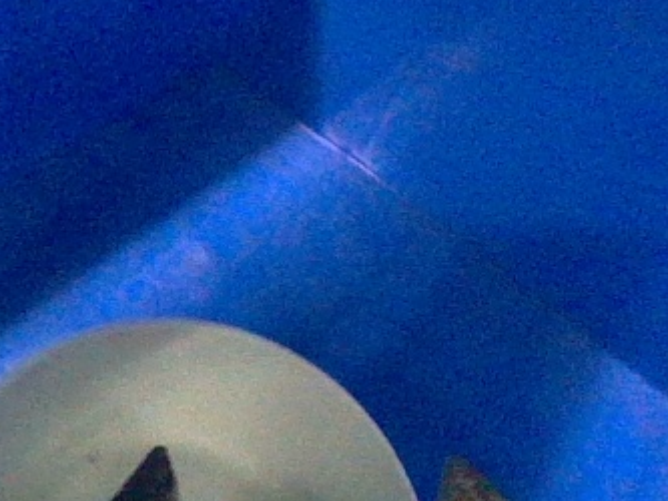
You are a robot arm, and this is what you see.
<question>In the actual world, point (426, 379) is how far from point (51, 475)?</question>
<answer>0.143 m</answer>
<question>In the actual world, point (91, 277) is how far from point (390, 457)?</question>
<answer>0.122 m</answer>
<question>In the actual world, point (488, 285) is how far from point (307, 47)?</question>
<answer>0.124 m</answer>
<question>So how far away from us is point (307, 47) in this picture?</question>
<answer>0.344 m</answer>
